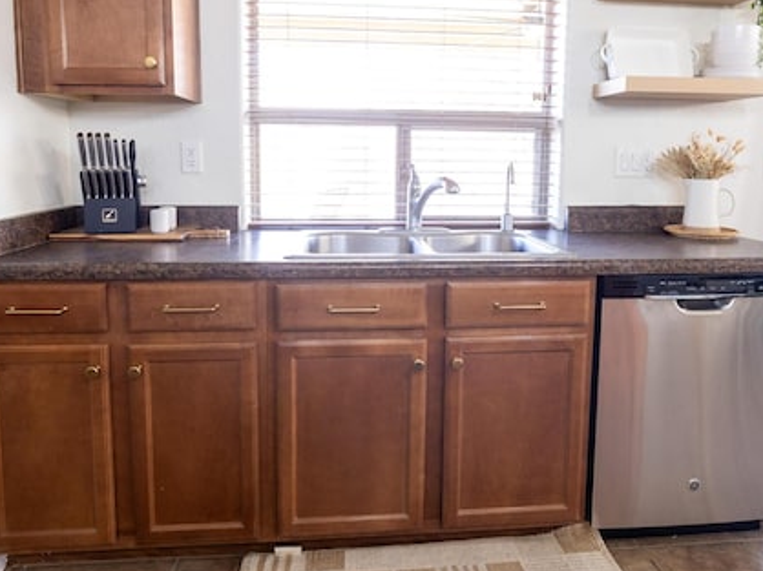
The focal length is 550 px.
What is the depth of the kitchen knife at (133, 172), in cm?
196.3
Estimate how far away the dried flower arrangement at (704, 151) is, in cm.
219.3
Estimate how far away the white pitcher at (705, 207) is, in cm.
212.5
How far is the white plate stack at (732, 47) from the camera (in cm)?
208.6
